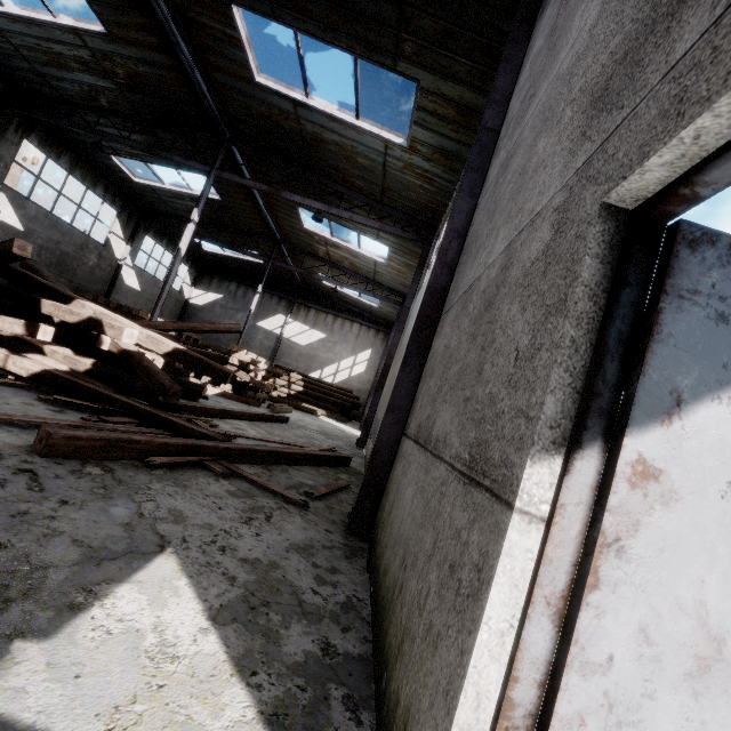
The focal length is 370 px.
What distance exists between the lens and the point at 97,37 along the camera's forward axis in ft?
32.8

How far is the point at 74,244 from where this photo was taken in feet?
57.6

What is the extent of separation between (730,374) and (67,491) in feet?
12.6

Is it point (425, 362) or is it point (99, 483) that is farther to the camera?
point (425, 362)

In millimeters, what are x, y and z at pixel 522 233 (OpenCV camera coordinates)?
(838, -704, 1950)

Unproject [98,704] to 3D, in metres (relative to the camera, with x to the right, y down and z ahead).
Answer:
(-0.97, 1.24, 1.33)

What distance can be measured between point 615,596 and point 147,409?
18.8 feet

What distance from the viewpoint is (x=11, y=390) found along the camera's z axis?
16.3ft

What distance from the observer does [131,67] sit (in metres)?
10.8

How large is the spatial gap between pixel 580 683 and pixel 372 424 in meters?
10.3

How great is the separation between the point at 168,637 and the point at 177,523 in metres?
1.24

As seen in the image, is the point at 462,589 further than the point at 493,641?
Yes

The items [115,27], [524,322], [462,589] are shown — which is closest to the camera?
[462,589]

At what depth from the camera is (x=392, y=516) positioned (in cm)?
293

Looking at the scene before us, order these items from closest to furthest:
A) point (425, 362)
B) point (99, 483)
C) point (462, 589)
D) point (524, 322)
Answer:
point (462, 589) → point (524, 322) → point (99, 483) → point (425, 362)

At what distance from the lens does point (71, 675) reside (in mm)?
1402

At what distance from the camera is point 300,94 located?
31.6 ft

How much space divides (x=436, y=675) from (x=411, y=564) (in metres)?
0.73

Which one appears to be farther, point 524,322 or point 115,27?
point 115,27

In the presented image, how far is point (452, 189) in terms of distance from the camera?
34.0 feet

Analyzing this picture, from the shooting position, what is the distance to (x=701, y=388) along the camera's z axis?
3.43ft

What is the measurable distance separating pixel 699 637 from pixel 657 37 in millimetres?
1792

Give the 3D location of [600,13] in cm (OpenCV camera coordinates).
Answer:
(121, -182, 189)
